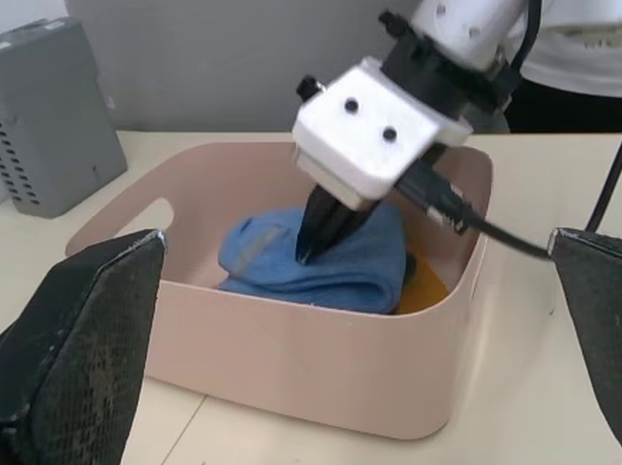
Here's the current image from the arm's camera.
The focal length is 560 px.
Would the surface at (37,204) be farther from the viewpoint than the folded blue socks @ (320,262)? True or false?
true
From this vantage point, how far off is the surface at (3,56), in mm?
523 mm
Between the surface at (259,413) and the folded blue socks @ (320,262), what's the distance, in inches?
3.7 in
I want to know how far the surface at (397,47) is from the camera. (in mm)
259 mm
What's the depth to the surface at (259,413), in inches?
13.2 in
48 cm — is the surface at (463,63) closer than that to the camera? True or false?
true
